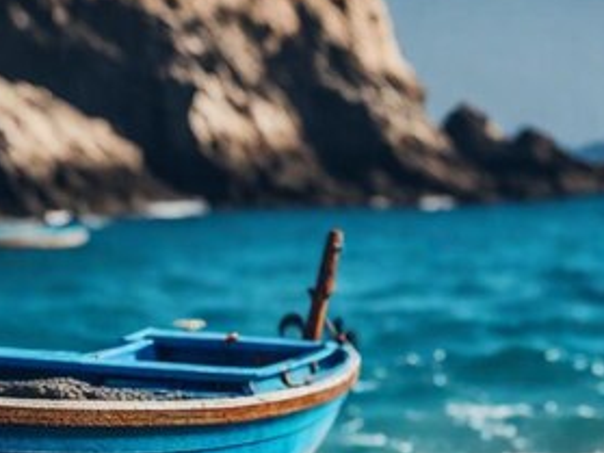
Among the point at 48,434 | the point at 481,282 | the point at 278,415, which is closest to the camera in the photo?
the point at 48,434

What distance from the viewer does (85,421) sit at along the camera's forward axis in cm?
967

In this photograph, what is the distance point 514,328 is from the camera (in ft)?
102

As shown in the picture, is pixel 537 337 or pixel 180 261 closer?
pixel 537 337

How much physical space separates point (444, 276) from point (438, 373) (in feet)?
61.7

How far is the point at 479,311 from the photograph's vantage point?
3416 centimetres

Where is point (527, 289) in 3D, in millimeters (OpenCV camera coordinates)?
(5520, 1543, 40056)

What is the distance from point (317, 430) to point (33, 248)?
150 feet

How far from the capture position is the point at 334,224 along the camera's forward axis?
73227 millimetres

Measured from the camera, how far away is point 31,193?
70.3 m

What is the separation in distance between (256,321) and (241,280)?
10359mm

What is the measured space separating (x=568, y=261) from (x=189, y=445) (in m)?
39.9

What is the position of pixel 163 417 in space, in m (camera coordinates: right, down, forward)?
(-0.86, 1.19, 10.11)

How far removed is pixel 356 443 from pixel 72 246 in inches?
1557

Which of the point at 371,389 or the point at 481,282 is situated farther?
the point at 481,282

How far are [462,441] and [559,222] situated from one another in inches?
2197

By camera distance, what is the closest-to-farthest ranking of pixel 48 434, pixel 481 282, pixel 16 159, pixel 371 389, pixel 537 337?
pixel 48 434 → pixel 371 389 → pixel 537 337 → pixel 481 282 → pixel 16 159

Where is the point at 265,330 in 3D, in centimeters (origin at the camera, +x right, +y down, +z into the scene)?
(-75, 212, 3316)

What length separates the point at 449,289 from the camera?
40.2 m

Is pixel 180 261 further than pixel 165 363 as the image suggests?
Yes

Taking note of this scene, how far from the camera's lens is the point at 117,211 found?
7794cm

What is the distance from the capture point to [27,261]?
52.7 metres

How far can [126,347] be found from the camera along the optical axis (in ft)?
43.2
